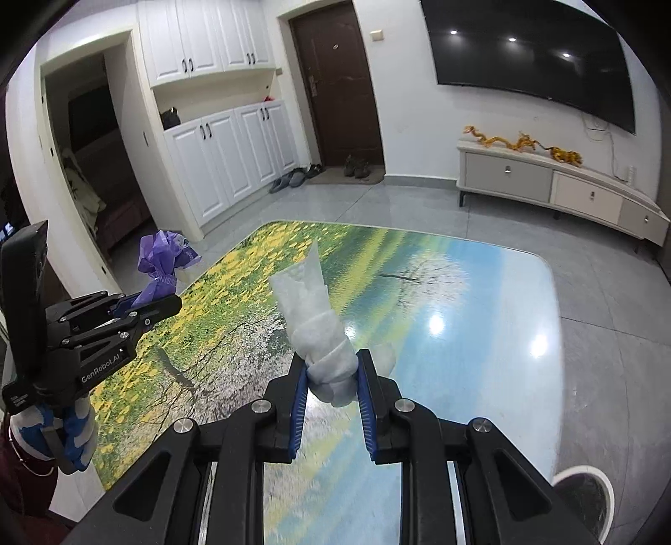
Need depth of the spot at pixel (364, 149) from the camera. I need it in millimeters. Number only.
2408
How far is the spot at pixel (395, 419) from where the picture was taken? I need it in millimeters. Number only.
73
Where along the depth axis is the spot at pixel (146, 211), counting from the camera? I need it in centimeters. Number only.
271
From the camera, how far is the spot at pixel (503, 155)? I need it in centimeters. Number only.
112
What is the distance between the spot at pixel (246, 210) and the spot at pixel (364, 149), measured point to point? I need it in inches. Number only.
54
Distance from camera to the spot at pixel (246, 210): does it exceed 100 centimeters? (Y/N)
Y
